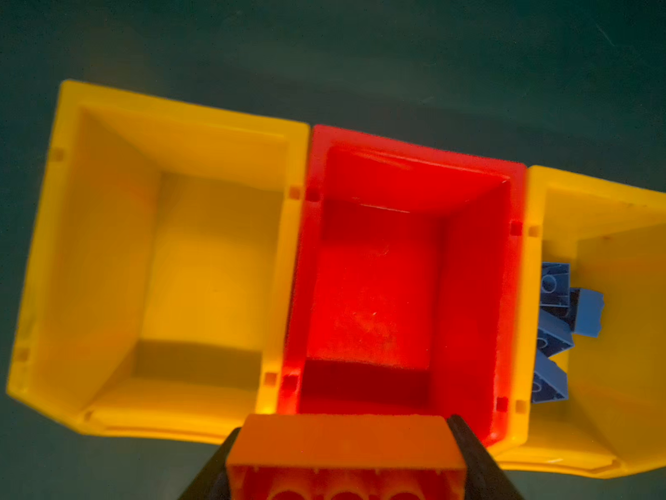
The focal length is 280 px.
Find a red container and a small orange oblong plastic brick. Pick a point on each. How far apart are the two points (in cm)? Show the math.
Red container: at (403, 313), depth ≈ 22.3 cm
Small orange oblong plastic brick: at (297, 457), depth ≈ 6.4 cm
Gap in the image plane ≈ 6.1 cm
Depth gap = 22.3 − 6.4 = 15.9 cm
Total distance = √(gap in the image plane² + depth gap²) = √(6.1² + 15.9²) = 17.0 cm
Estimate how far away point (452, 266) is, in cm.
20.4
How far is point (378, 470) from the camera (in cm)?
6.3
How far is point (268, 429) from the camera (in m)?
0.07
